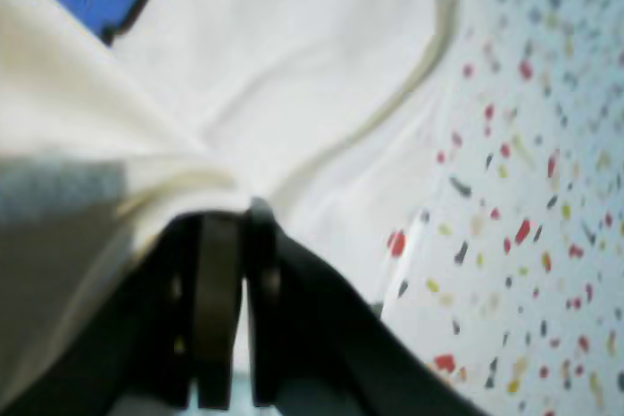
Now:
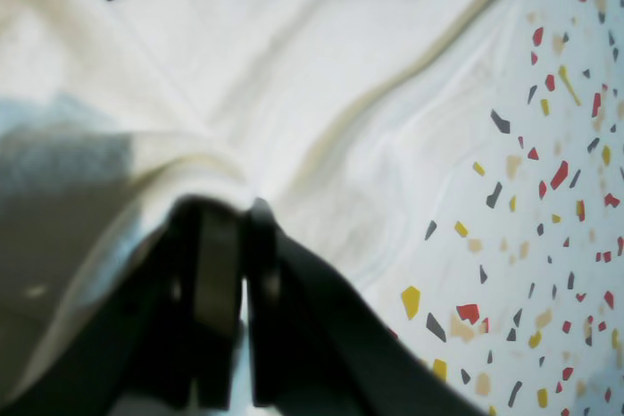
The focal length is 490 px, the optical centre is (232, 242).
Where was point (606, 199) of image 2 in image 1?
[570, 250]
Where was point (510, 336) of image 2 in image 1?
[488, 384]
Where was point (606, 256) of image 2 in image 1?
[576, 303]
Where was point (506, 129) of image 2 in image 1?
[468, 194]
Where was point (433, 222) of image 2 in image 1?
[405, 281]
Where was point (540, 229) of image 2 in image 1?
[508, 282]
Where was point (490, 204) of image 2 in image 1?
[458, 262]
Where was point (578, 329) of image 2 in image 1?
[555, 374]
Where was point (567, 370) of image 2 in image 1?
[548, 414]
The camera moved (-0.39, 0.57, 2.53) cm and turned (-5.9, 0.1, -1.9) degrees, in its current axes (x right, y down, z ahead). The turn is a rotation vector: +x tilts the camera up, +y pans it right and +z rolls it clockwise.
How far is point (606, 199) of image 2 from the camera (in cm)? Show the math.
Match in image 1: (570, 250)
Lens distortion: small
With the camera's turn undone = (570, 250) rotated by (5.9, -0.1, 1.9) degrees = (570, 211)
Parallax in x = 570 - 606 = -36 px
Pixels from centre = 570 - 232 = 338 px
Depth = (focal length * move right - pixels from centre * move ahead) / parallax = (490 * (-0.39) - 338 * 2.53) / (-36) = (-191.1 - 855.14) / (-36) = -1046.24 / (-36) = 29.1 cm
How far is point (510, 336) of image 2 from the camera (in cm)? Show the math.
Match in image 1: (488, 384)
Lens distortion: small
With the camera's turn undone = (488, 384) rotated by (5.9, -0.1, 1.9) degrees = (477, 339)
Parallax in x = 477 - 510 = -33 px
Pixels from centre = 477 - 232 = 245 px
Depth = (focal length * move right - pixels from centre * move ahead) / parallax = (490 * (-0.39) - 245 * 2.53) / (-33) = (-191.1 - 619.85) / (-33) = -810.95 / (-33) = 24.6 cm
